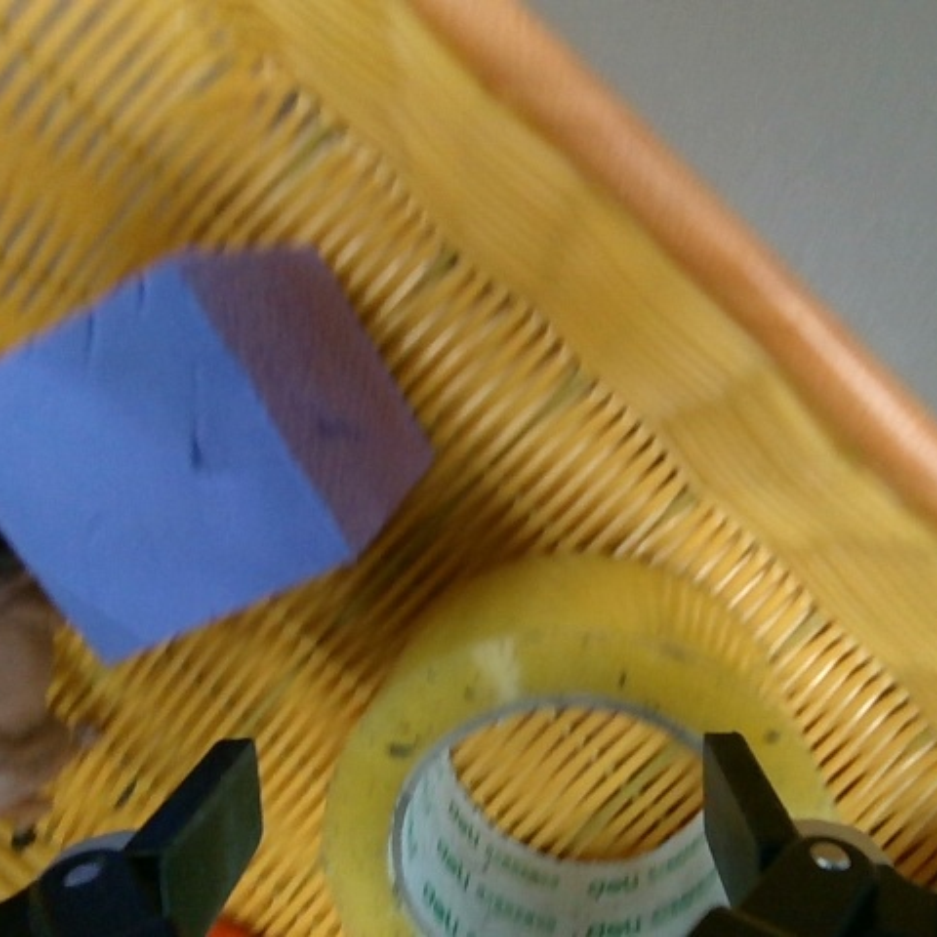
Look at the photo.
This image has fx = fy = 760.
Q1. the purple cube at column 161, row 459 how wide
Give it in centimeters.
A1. Just about 5.8 centimeters.

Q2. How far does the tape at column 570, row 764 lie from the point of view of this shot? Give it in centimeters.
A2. Close to 20.5 centimeters.

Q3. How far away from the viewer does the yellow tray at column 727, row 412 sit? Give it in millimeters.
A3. I'd say 146 millimeters.

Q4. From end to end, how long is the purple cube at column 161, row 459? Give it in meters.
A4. It measures roughly 0.081 meters.

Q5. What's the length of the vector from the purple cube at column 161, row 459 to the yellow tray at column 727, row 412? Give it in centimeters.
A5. About 10.4 centimeters.

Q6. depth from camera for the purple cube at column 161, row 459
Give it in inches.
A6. 5.1 inches from the camera.

